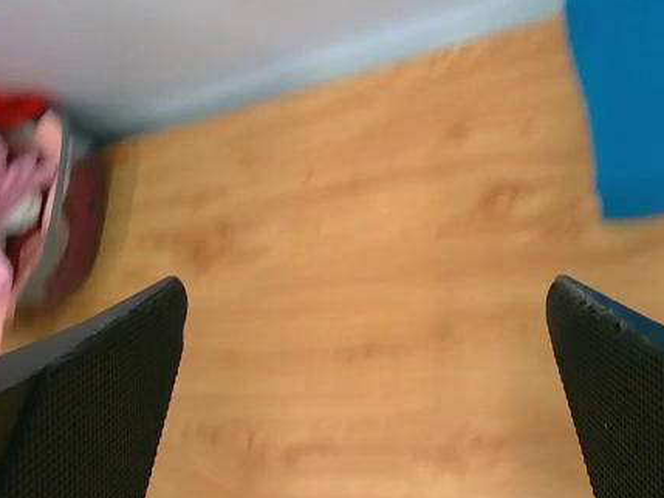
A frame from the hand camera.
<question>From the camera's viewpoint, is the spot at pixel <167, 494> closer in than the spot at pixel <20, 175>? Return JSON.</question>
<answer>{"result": true}</answer>
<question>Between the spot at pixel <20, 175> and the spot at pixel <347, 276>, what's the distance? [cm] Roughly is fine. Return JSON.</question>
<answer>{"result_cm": 38}</answer>
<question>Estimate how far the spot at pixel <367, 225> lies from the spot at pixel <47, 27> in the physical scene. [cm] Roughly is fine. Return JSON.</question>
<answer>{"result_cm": 37}</answer>
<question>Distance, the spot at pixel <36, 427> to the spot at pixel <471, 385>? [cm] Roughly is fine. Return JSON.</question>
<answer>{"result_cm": 37}</answer>
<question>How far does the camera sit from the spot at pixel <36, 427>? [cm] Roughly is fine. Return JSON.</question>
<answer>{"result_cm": 9}</answer>
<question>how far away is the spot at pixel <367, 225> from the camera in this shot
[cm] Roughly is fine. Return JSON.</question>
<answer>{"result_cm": 51}</answer>
